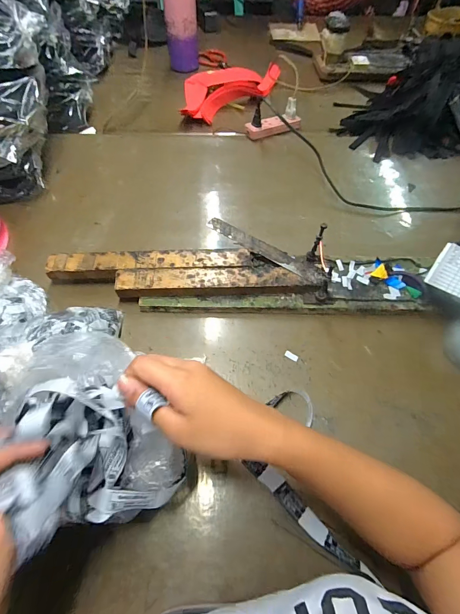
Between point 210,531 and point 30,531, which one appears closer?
point 30,531

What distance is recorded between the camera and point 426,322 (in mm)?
494

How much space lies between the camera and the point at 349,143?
30.09 inches

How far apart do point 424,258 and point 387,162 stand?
31.0cm

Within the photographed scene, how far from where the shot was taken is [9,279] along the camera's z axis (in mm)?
491

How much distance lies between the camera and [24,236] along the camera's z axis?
24.50 inches

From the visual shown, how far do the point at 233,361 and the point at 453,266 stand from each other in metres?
0.333

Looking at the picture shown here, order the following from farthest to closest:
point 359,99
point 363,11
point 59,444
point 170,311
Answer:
point 363,11 > point 359,99 > point 170,311 > point 59,444

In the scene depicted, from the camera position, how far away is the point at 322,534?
35.6cm

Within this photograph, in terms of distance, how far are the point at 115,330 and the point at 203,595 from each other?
329mm

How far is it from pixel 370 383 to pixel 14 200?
714 millimetres

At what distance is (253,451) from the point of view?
235 millimetres

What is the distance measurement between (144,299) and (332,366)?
30.3 cm

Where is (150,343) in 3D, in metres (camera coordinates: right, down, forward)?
(-0.121, 0.055, 0.486)

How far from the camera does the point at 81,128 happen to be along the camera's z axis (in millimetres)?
753

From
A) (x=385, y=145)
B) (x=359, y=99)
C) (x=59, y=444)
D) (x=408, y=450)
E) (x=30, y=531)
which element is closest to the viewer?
(x=30, y=531)

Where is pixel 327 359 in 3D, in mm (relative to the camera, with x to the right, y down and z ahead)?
(145, 78, 473)

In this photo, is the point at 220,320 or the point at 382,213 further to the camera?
the point at 382,213

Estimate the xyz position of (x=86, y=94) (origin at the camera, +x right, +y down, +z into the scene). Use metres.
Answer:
(-0.352, -0.522, 0.784)

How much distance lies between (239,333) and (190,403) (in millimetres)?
262

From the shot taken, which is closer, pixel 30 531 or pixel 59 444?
pixel 30 531

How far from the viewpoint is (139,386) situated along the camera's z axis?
9.77 inches

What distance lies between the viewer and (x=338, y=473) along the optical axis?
261 mm
